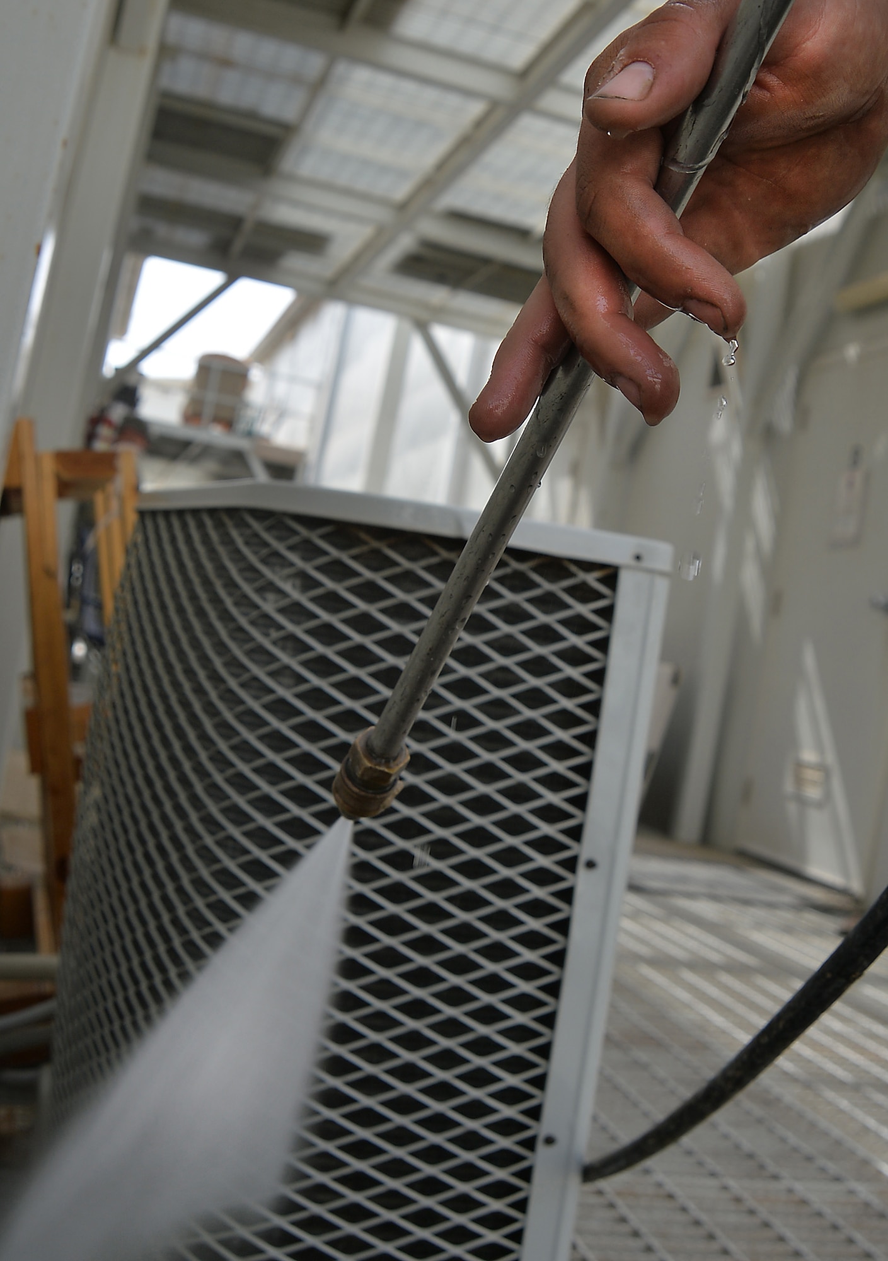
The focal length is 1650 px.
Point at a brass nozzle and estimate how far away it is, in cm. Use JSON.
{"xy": [367, 780], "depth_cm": 72.9}
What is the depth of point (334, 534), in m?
0.804
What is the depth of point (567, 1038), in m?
0.801
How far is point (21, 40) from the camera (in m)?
0.741
